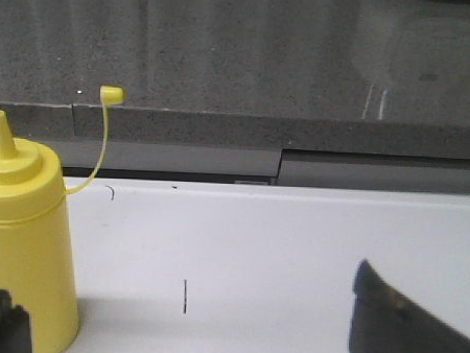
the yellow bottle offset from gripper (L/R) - 10.1 centimeters left.
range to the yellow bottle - 30.0 centimeters.
